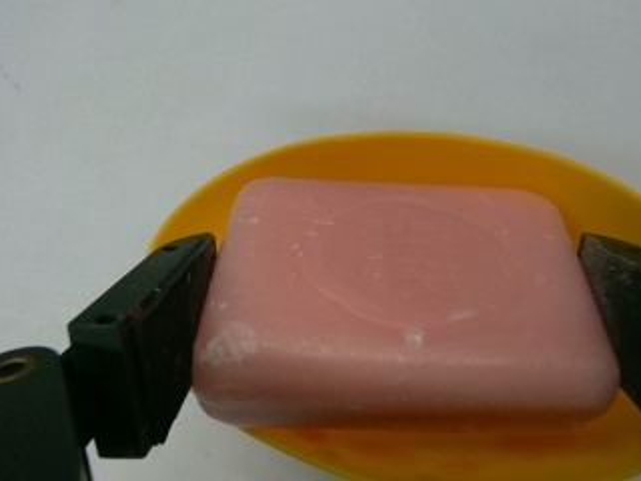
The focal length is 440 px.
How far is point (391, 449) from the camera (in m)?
0.084
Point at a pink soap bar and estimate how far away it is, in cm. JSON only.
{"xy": [401, 311], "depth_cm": 7.4}
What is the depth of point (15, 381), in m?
0.058
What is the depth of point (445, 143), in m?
0.099
